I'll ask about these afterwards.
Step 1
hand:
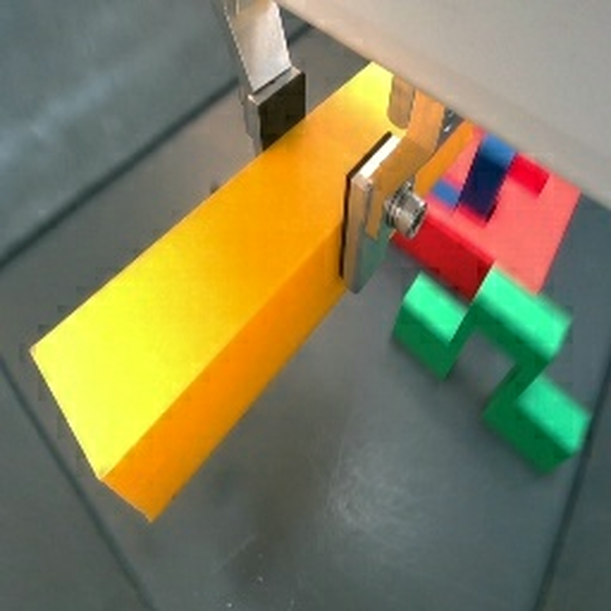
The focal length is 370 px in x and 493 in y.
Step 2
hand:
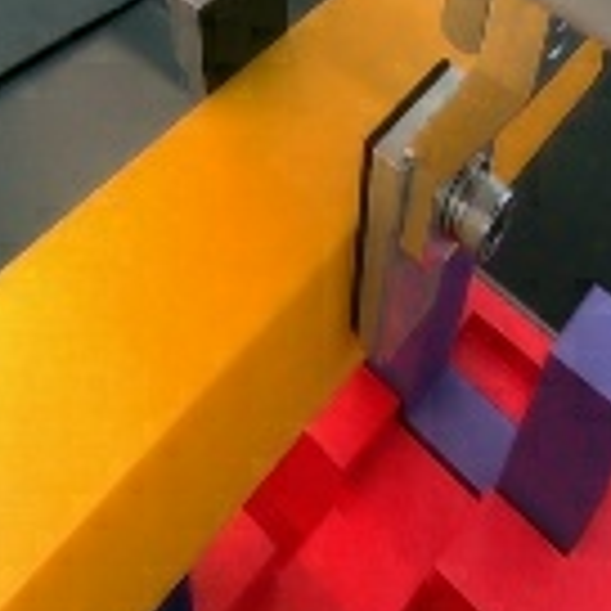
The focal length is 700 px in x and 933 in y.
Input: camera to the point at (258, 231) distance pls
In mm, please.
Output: 116
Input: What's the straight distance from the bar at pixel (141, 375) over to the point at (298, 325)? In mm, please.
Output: 27
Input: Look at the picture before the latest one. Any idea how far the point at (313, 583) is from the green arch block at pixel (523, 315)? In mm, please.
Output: 219
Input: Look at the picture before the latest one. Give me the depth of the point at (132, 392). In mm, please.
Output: 96
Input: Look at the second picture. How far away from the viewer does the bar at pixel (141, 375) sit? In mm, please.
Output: 100
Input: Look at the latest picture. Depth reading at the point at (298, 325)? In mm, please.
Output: 115
